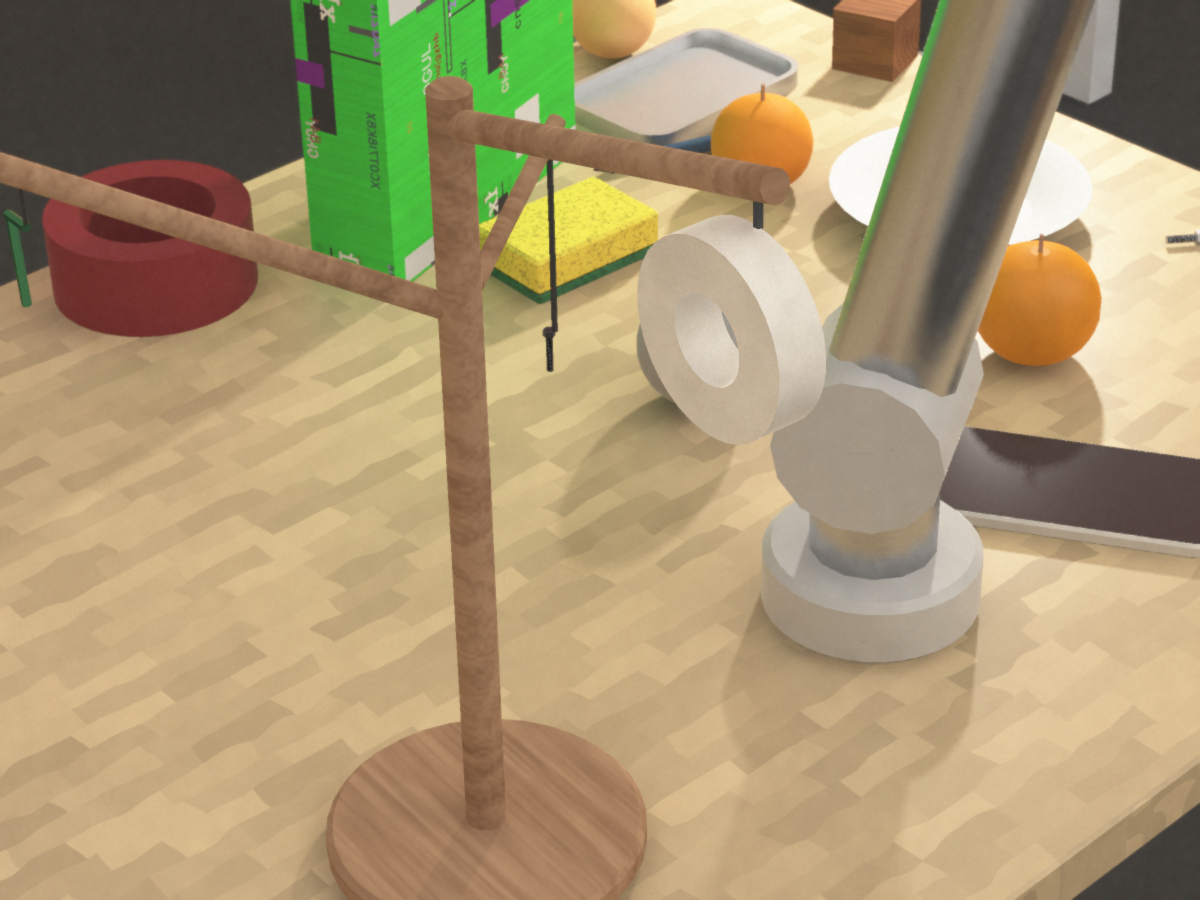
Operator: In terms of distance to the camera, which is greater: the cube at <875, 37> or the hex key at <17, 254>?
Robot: cube
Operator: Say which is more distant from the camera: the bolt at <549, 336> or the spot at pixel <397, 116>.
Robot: spot at pixel <397, 116>
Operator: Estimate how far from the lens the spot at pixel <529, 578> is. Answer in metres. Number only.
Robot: 1.37
